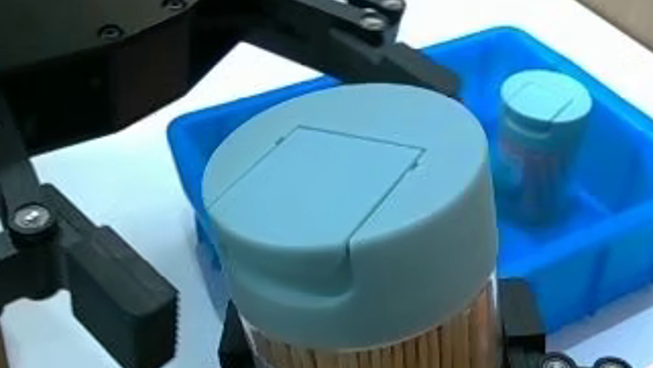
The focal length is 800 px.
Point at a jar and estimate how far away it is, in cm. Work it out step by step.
Location: (350, 196)
Edges: (231, 295), (491, 280)
Size in the image = √((491 − 231)² + (295 − 280)²) = 260 px
Real size ≈ 4.0 cm
Depth = focal length × real size / size in the image = 800 × 4.0 / 260 = 12.3 cm
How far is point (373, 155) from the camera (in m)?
0.126
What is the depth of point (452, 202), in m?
0.115
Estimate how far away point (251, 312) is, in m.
0.122
